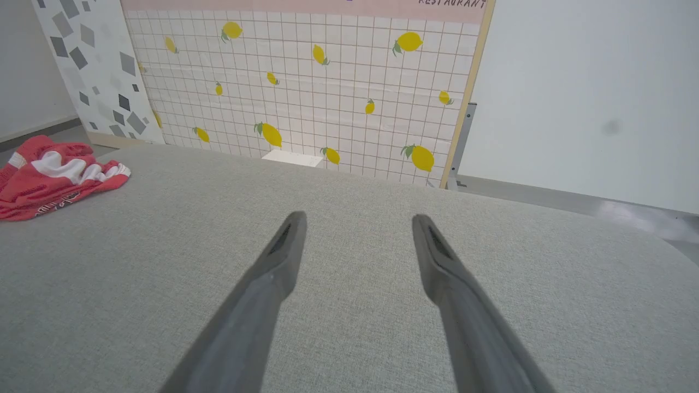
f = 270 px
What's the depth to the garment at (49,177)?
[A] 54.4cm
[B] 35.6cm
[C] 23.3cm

B

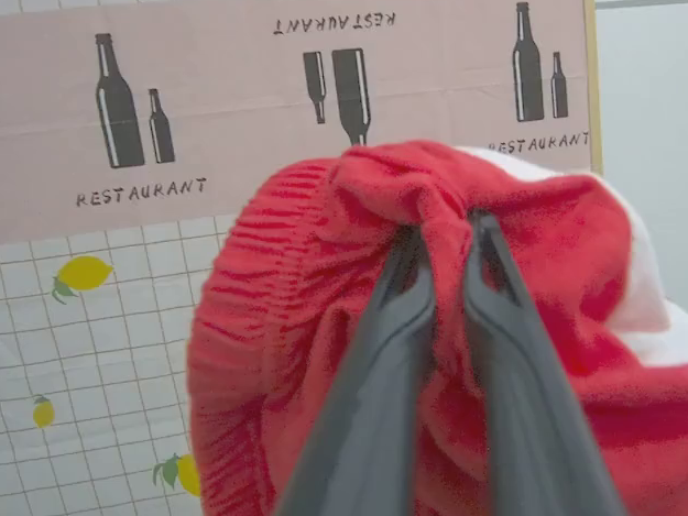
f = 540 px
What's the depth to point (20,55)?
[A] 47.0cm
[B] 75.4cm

B

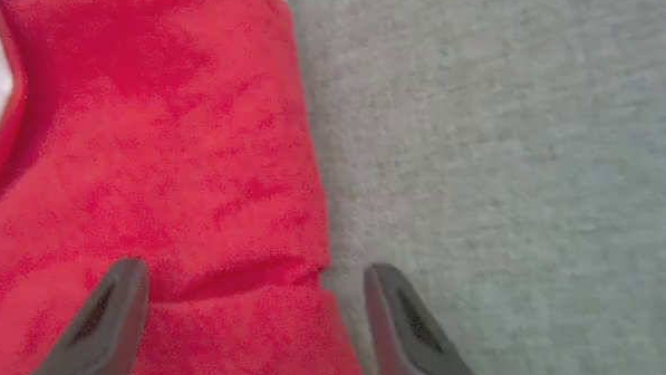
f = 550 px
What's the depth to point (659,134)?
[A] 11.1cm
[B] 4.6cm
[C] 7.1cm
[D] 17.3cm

A

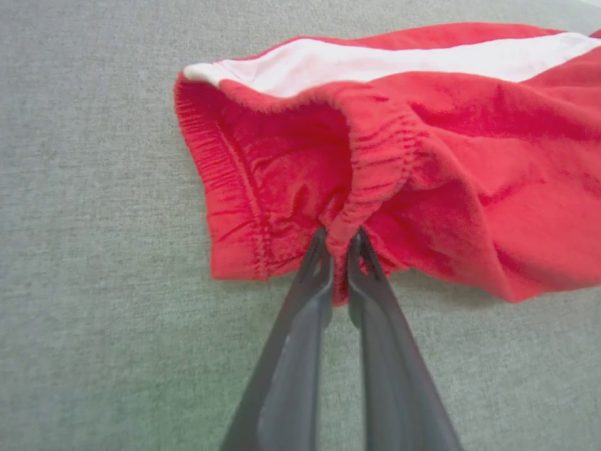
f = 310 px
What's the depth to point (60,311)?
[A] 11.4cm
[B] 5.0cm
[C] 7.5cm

A

